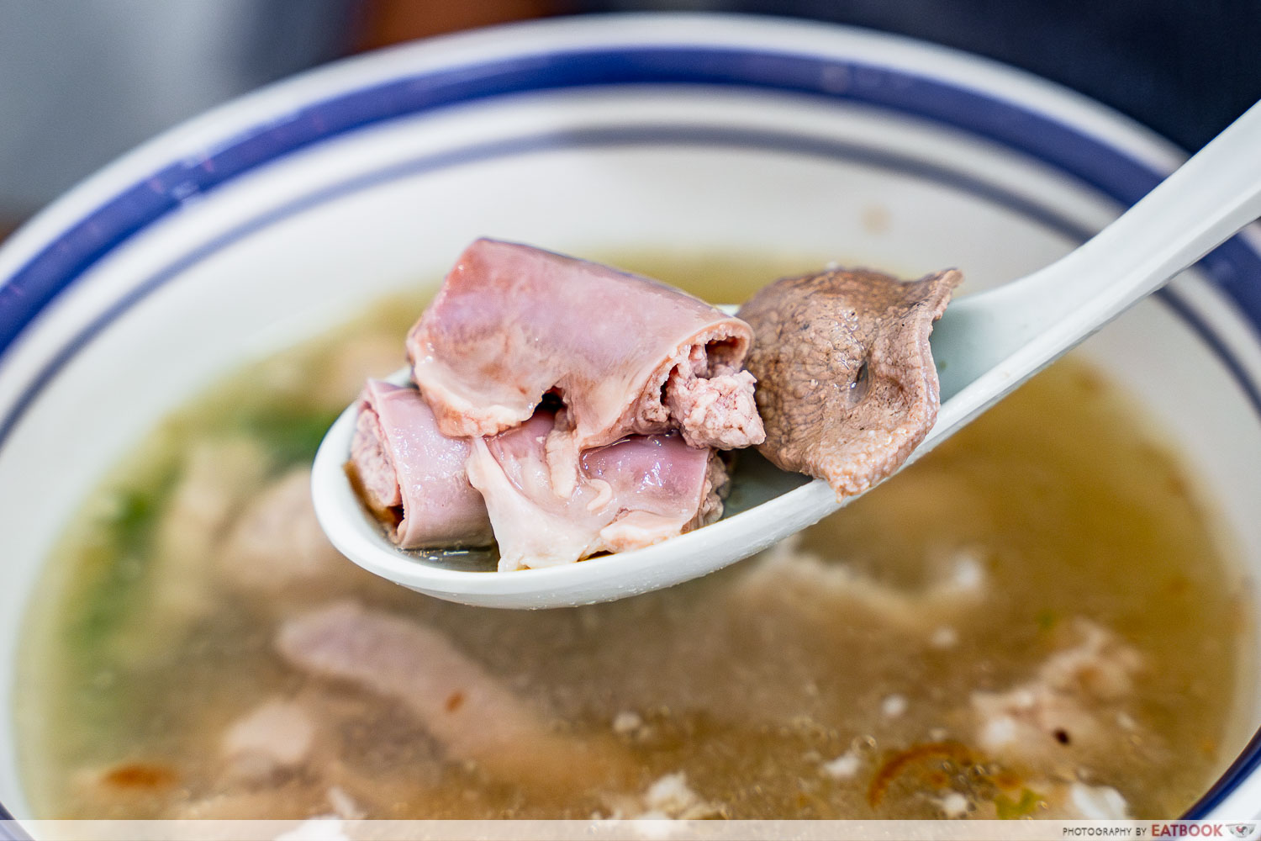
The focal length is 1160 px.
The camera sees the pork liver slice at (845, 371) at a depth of 5 inches.
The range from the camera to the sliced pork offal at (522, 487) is 5 inches.
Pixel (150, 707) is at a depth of 6 inches.
